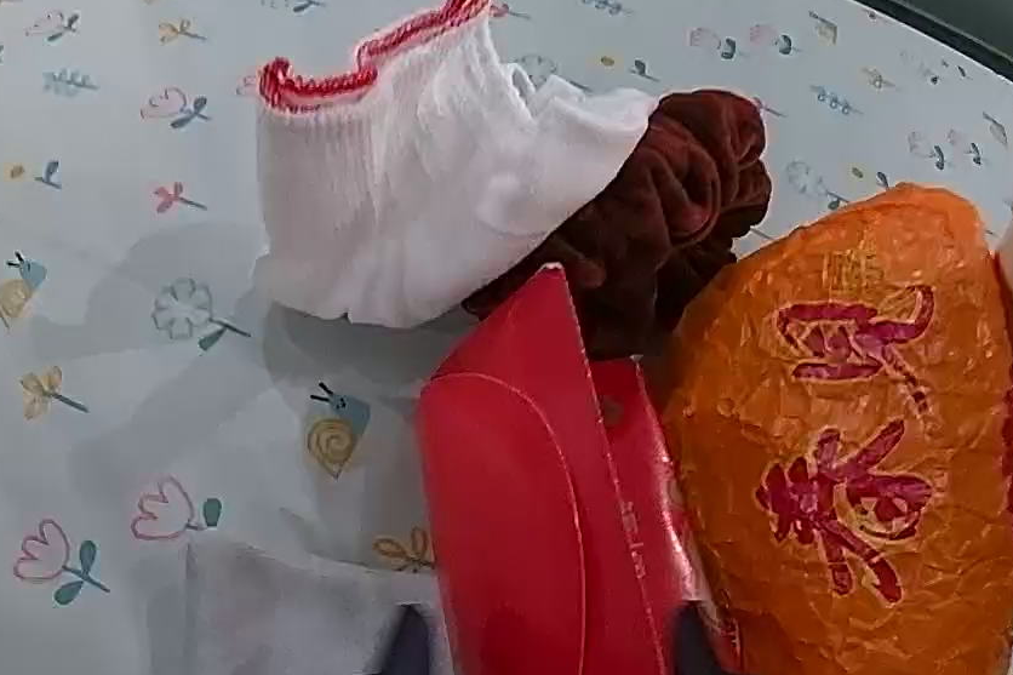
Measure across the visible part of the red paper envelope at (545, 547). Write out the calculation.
True size ≈ 4.9 cm
Opposite edges: (437, 569), (679, 520)
Size in the image = √((679 − 437)² + (569 − 520)²) = 247 px
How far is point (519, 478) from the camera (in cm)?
12.4
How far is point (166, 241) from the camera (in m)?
0.171
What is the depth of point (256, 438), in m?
0.157
